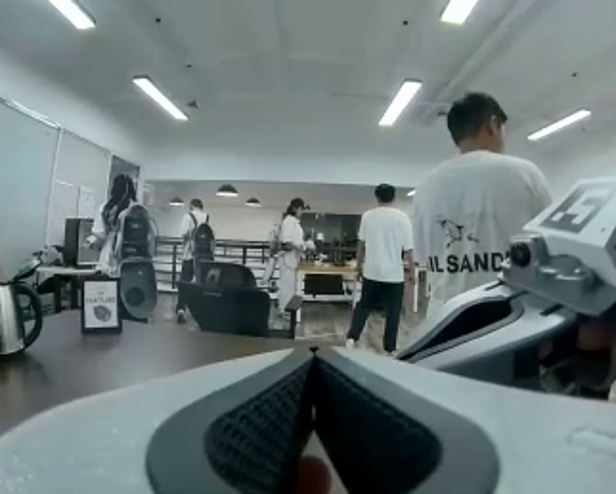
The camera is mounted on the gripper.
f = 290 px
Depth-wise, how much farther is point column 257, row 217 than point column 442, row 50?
2.87 m.
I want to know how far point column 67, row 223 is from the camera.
I'd say 2.49 m.
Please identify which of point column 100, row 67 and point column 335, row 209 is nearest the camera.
Looks like point column 100, row 67.
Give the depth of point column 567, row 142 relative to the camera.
Roughly 4.04 m from the viewpoint.
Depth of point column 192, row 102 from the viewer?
Somewhere near 3.47 m.
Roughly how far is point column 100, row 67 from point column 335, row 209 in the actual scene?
Close to 4.80 m.
